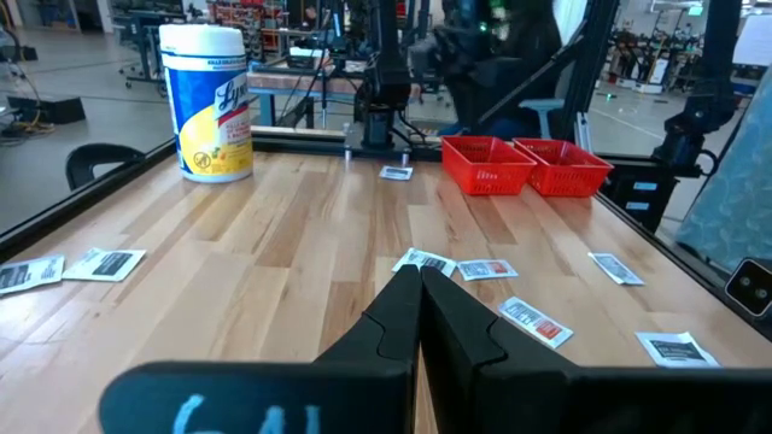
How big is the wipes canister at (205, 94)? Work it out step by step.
Real span ≈ 21.0 cm
Edges: (200, 25), (213, 181)
Span in the image = √((213 − 200)² + (181 − 25)²) = 157 px
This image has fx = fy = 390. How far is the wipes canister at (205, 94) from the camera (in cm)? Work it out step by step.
Distance from the camera = focal length × real span ÷ span in the image = 390 × 21.0 ÷ 157 = 52.2 cm
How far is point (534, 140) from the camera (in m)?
0.71
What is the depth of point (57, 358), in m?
0.28
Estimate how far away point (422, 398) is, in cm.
27.7
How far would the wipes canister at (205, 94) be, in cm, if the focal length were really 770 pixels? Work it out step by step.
Distance from the camera = focal length × real span ÷ span in the image = 770 × 21.0 ÷ 157 = 103.0 cm
